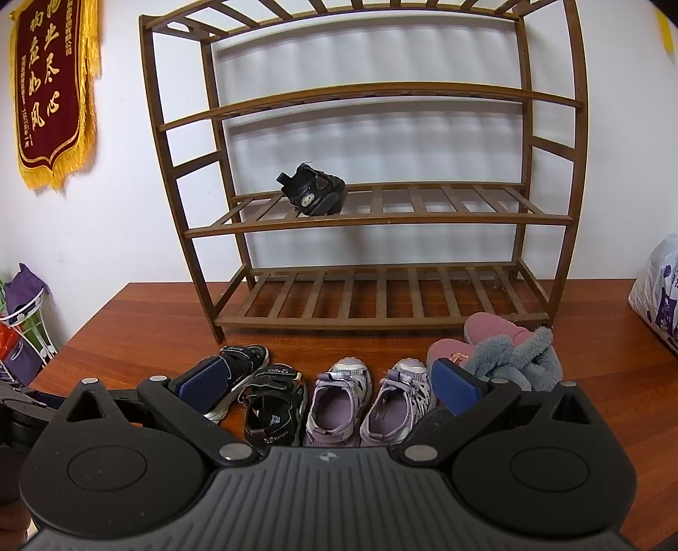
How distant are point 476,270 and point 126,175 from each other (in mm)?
961

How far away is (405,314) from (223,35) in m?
0.71

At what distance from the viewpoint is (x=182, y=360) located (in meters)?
0.57

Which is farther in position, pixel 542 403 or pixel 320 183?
pixel 320 183

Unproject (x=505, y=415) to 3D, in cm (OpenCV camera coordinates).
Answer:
(4.7, 3.6, 7.0)

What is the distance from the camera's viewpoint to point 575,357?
44.6 centimetres

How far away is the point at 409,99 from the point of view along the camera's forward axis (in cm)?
54.9

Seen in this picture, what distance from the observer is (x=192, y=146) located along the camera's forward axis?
676 mm

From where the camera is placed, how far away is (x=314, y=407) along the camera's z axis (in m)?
0.38

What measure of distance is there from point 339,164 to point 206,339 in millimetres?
470

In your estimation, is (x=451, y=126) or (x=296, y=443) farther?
(x=451, y=126)

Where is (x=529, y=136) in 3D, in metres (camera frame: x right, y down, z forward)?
(0.416, -0.301, 0.504)

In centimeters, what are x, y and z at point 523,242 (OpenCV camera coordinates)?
(45.5, -9.2, 63.6)

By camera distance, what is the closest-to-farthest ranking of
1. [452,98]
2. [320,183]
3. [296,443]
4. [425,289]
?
[296,443]
[320,183]
[452,98]
[425,289]

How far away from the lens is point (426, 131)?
1.884 ft

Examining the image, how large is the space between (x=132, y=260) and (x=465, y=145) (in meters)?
1.00

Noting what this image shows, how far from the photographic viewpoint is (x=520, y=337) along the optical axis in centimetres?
39.2

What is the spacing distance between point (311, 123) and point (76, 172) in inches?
31.81

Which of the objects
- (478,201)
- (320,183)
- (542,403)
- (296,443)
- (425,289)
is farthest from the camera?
(425,289)

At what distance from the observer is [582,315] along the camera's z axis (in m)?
0.54

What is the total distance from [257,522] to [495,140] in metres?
0.71

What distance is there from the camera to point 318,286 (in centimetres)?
68.0

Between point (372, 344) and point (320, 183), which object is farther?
point (372, 344)
